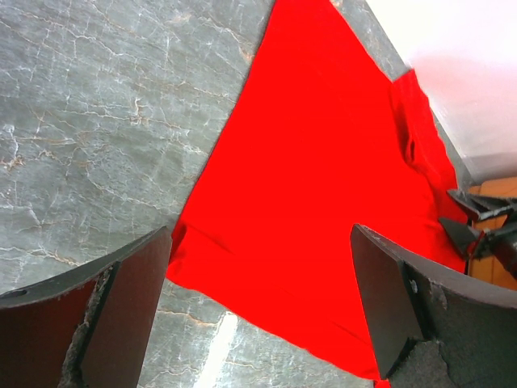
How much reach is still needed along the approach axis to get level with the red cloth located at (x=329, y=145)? About 0.223 m.
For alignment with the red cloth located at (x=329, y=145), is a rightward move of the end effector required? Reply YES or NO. YES.
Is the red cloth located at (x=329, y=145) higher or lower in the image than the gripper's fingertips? Higher.
